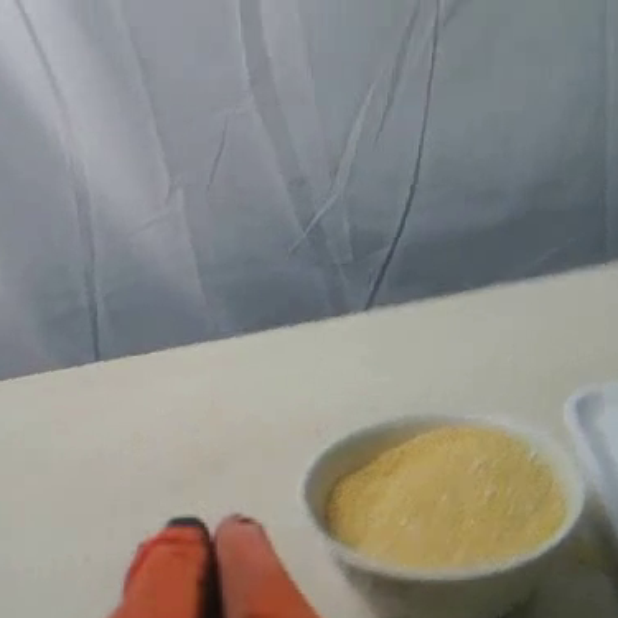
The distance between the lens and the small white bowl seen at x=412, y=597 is 34 cm.
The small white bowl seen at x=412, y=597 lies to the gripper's right.
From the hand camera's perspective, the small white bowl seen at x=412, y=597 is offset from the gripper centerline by 14 cm down.
